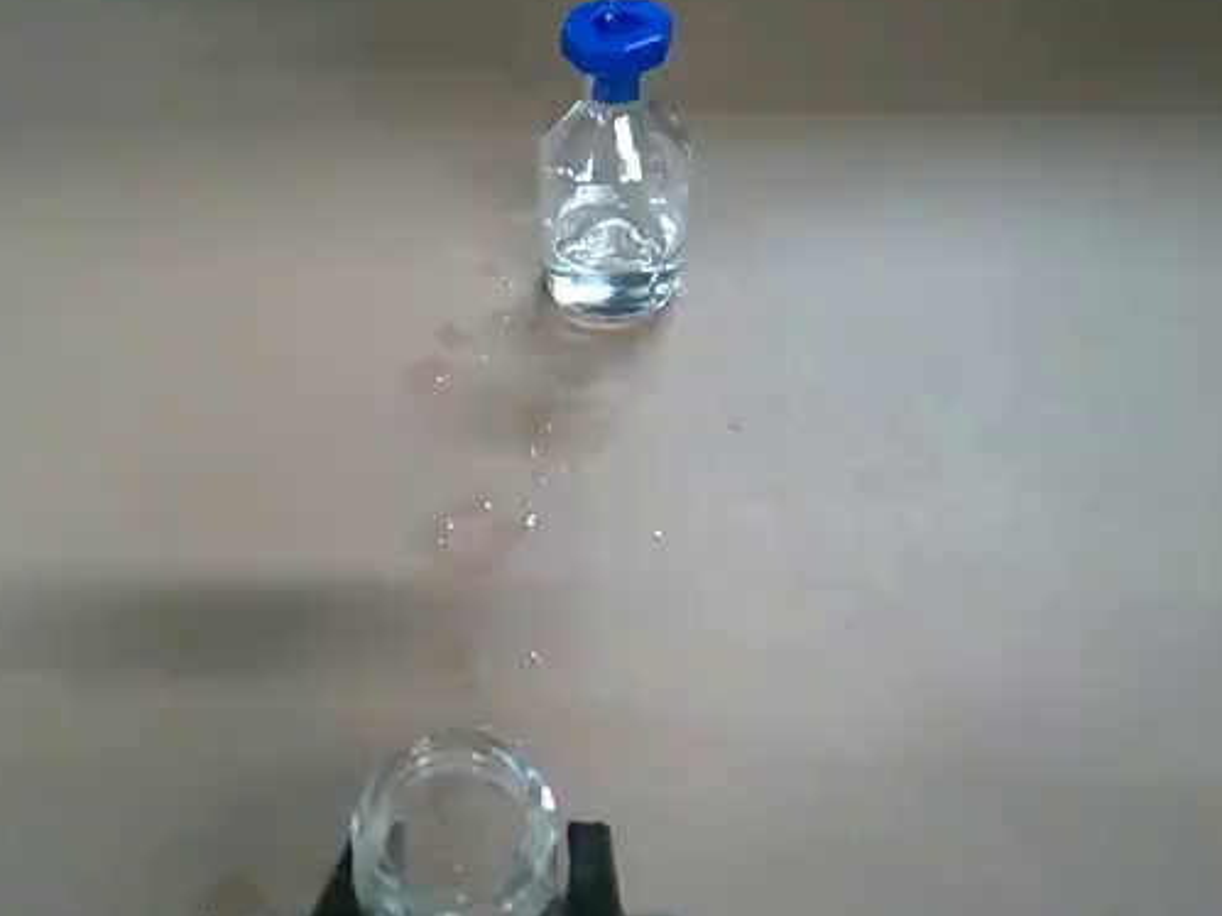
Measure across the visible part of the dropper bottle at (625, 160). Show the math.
Physical size ≈ 5.5 cm
Endpoints: (539, 160), (689, 160)
Apparent size = 689 − 539 = 150 px
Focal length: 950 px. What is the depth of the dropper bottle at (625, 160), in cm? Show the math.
Distance from the camera = focal length × physical size ÷ apparent size = 950 × 5.5 ÷ 150 = 34.8 cm
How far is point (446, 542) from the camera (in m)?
0.330
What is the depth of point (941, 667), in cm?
29.4
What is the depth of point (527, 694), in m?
0.296
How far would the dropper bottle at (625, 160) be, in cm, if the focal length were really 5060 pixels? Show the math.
Distance from the camera = focal length × physical size ÷ apparent size = 5060 × 5.5 ÷ 150 = 185.5 cm
